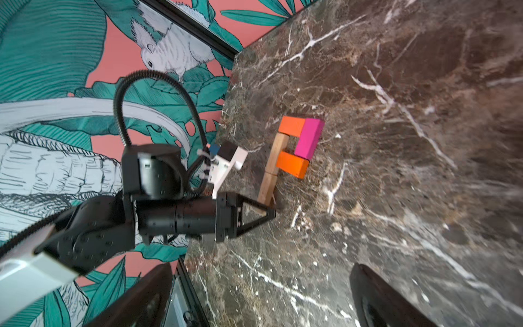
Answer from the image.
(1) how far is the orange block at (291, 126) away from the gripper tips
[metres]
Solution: My estimate: 0.272 m.
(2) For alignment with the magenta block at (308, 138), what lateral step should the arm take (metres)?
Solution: Roughly 0.077 m right.
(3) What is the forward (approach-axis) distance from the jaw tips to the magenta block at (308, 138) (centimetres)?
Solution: About 22.4 cm along the axis.
